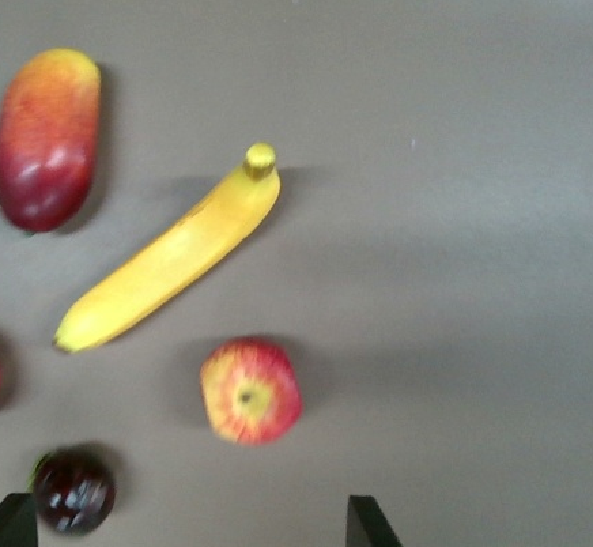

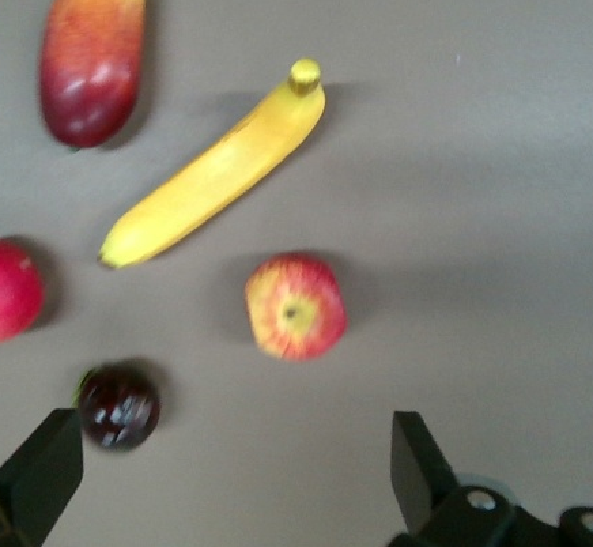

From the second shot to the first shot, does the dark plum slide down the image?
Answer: yes
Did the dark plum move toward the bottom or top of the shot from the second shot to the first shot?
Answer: bottom
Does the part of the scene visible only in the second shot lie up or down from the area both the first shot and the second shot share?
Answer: down
